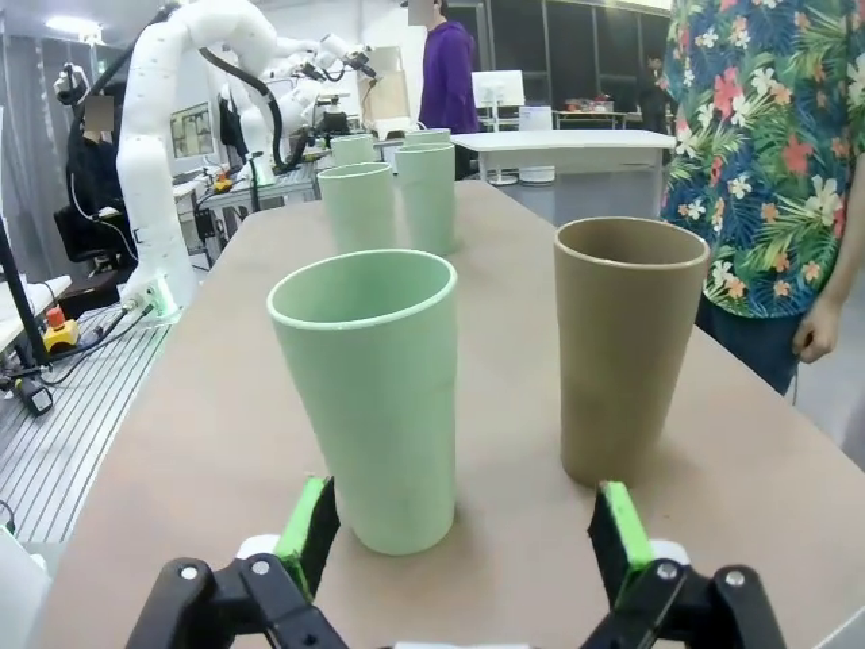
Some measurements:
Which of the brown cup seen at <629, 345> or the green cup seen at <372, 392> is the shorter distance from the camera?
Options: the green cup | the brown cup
the green cup
